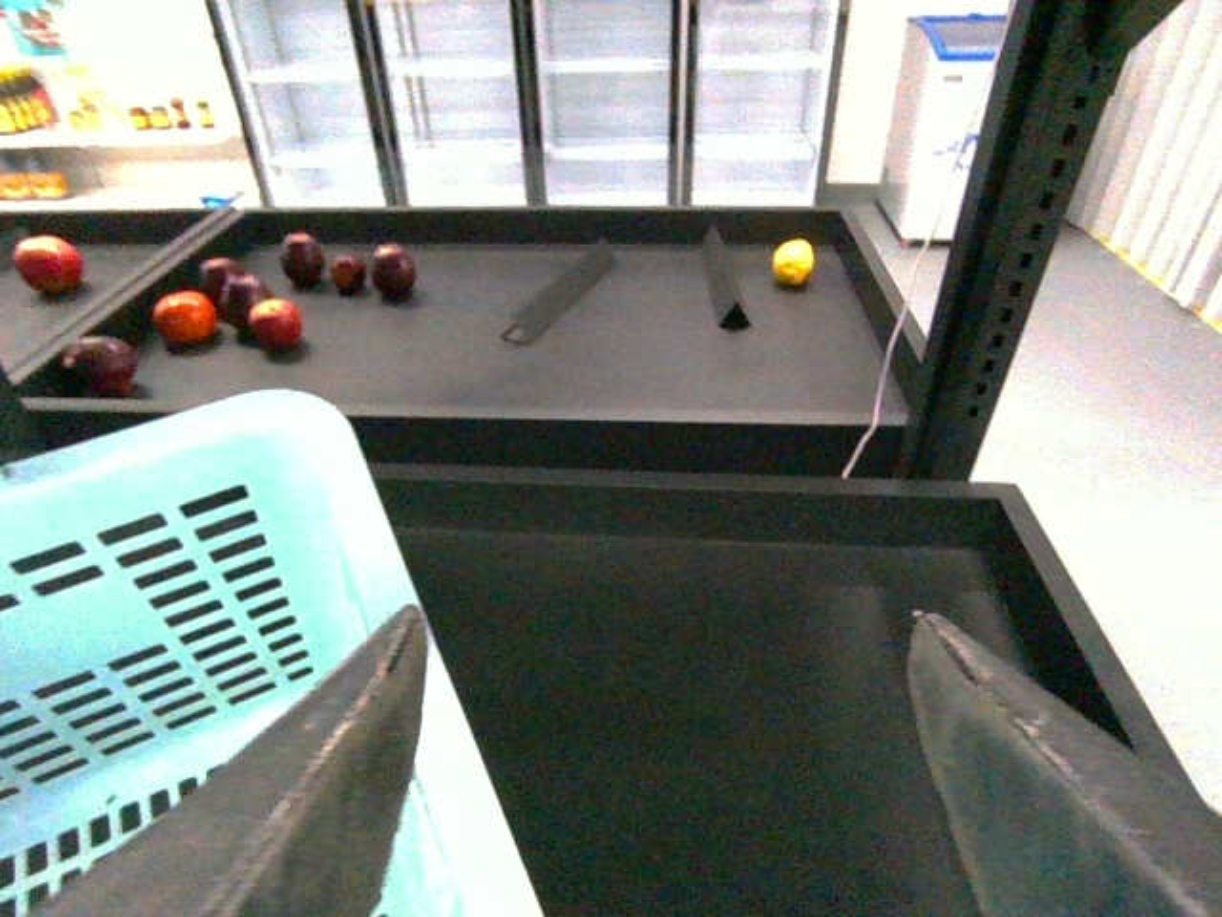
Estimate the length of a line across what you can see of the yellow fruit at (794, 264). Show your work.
Real size ≈ 8.8 cm
Edge pixels: (794, 239), (794, 289)
Size in pixels = 289 - 239 = 50 px
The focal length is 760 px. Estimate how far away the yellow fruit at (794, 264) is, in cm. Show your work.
Distance = focal length · real size / size in pixels = 760 · 8.8 / 50 = 133.8 cm
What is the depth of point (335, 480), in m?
0.265
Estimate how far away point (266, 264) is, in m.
1.409
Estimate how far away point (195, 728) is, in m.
0.376
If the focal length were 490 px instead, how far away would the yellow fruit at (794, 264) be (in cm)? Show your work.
Distance = focal length · real size / size in pixels = 490 · 8.8 / 50 = 86.2 cm
